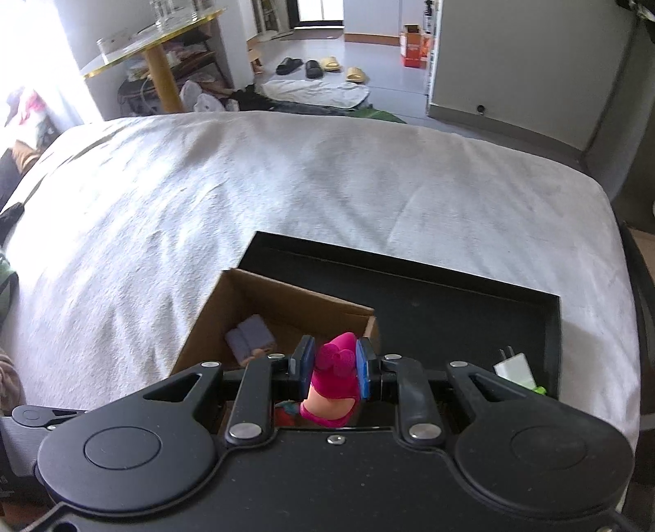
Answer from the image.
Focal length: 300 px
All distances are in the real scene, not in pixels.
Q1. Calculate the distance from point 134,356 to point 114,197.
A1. Estimated: 40.7 centimeters.

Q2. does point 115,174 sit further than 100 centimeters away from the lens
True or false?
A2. False

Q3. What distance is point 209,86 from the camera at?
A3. Its depth is about 134.1 centimeters.

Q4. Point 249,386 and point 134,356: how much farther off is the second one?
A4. It's 26.2 centimeters farther away.

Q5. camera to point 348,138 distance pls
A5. Close to 55.1 centimeters.

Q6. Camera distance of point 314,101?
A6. It's about 144.5 centimeters away.

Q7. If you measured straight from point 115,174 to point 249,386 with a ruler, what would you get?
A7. I get 77.3 centimeters.

